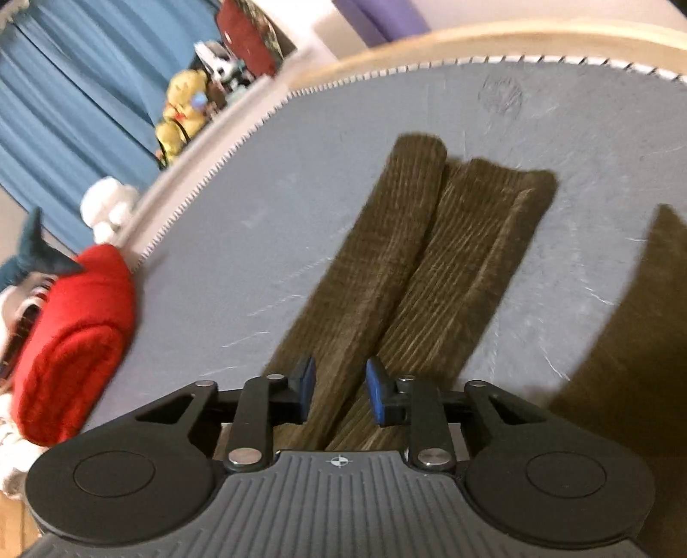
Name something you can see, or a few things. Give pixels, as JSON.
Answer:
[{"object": "pants", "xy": [635, 365]}]

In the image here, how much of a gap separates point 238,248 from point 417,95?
39.3 centimetres

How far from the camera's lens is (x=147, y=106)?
126.9 cm

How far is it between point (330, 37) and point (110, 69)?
47.71 inches

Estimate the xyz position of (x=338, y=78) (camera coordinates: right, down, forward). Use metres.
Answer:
(-0.013, -0.594, 0.777)

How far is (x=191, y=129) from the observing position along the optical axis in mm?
1067

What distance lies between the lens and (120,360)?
0.640 meters

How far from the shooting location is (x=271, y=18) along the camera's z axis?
33.47 inches

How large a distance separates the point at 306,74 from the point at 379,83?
0.533m

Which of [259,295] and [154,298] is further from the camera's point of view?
[154,298]

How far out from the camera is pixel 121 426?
5.7 cm

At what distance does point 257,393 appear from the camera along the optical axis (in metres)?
0.087

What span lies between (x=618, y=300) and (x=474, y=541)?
183mm

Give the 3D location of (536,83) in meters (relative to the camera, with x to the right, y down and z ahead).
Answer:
(0.242, -0.255, 0.287)

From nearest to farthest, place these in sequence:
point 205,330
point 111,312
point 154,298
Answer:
point 205,330 → point 111,312 → point 154,298

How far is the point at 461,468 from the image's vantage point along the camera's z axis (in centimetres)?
5.5

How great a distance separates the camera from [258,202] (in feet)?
1.907

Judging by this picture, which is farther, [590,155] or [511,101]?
[511,101]
